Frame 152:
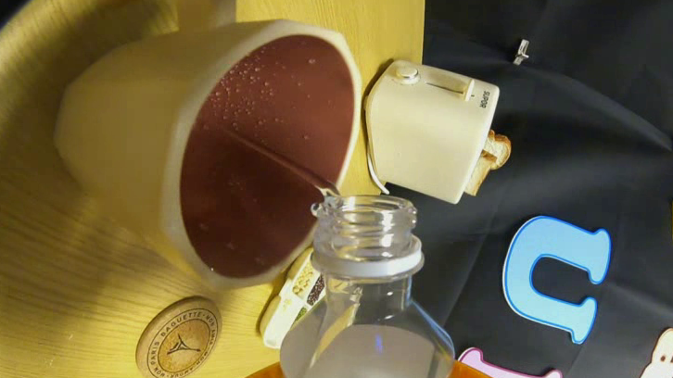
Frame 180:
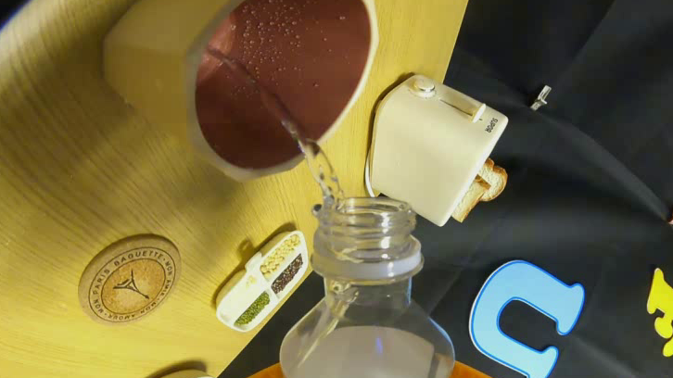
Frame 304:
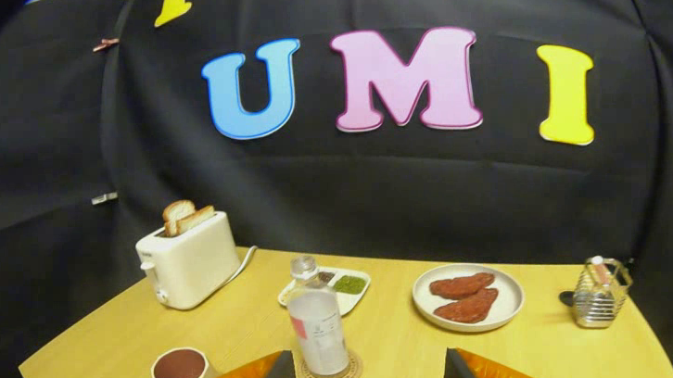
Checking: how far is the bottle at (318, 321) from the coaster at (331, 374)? 4.1 inches.
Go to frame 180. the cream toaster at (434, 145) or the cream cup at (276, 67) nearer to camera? The cream cup.
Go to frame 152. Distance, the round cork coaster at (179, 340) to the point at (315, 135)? 8.1 inches.
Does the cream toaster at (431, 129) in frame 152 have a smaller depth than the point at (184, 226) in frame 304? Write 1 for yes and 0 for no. 1
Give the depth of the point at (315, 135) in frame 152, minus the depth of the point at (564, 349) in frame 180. -14.5 inches.
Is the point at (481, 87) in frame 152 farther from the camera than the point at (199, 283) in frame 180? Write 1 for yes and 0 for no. 1
